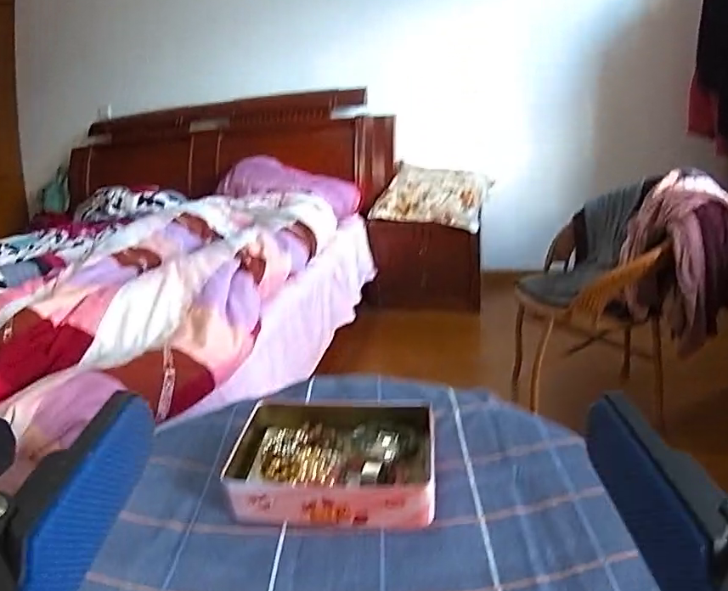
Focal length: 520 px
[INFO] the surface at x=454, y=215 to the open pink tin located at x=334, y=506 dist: 77.2 in
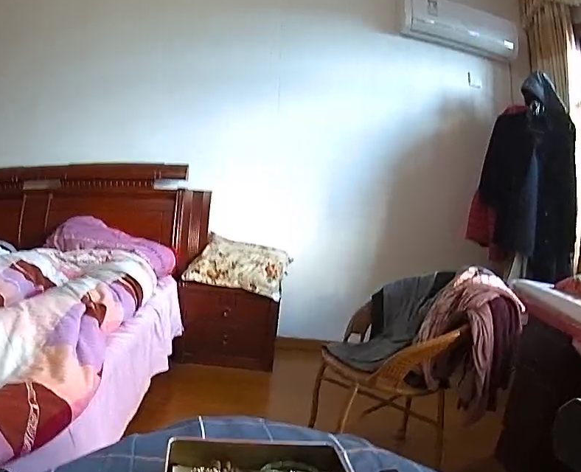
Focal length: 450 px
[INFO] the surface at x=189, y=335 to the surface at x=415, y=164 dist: 67.8 in
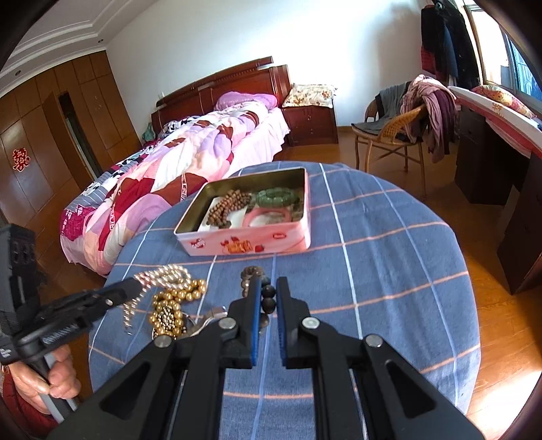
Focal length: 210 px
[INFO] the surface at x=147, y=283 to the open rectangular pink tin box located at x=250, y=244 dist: 5.7 in
